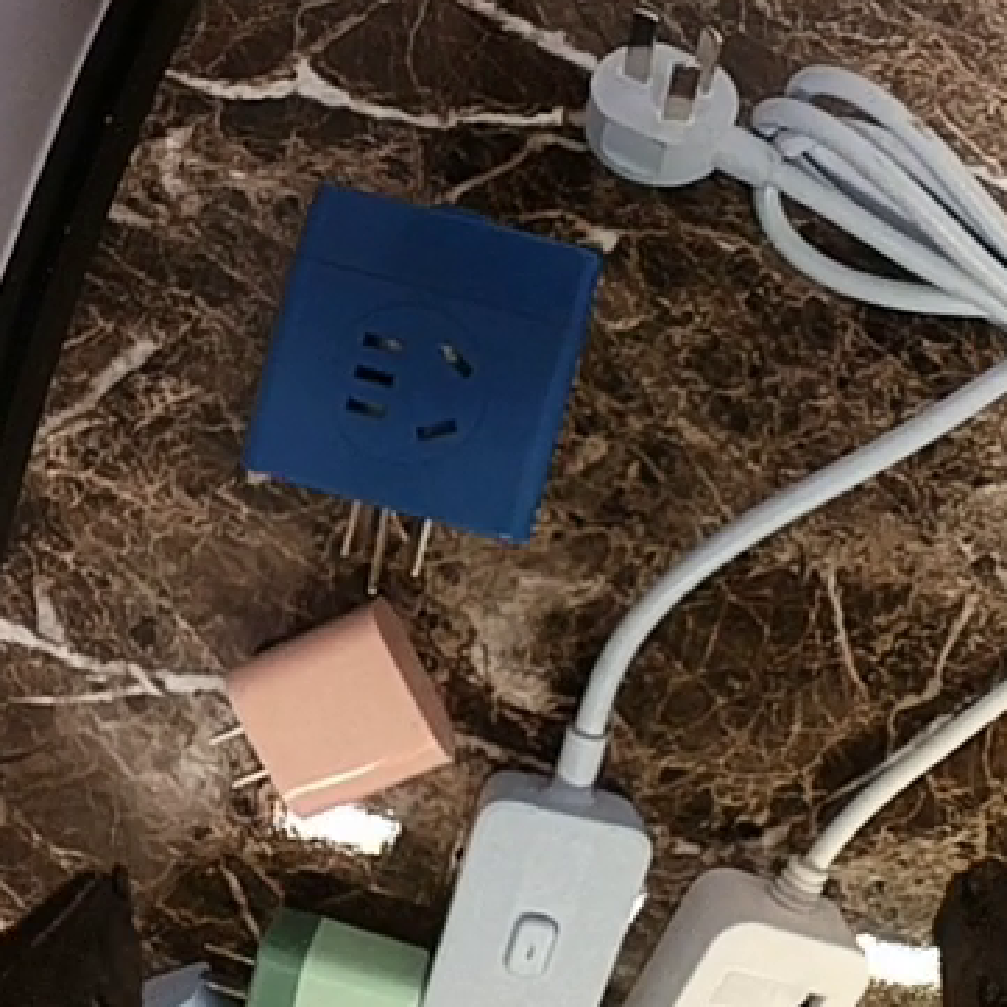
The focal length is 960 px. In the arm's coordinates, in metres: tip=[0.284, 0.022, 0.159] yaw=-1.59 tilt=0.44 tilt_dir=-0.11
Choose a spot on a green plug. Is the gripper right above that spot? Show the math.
Green plug: pixel (338, 986)
Where the gripper would land: (522, 650)
Gap right in the picture ≈ -0.049 m
Gap up in the picture ≈ -0.086 m
Picture right, in the arm's axes = (cos(yaw), sin(yaw)) = (cos(-1.59), sin(-1.59)) = (-0.019, -1.000)
Picture up, in the arm's axes = (-sin(yaw), cos(yaw)) = (1.000, -0.019)
Move = gap right × picture right + gap up × picture up = -0.049 × (-0.019, -1.000) + (-0.086) × (1.000, -0.019) = (-0.085, 0.051) m
Target = tip + move = (0.284, 0.022) + (-0.085, 0.051) = (0.199, 0.073) m
Distance to move = √((-0.085)² + 0.051²) = 0.099 m
Lined up (within 0.02 m)? 0.099 ≥ 0.02, so no
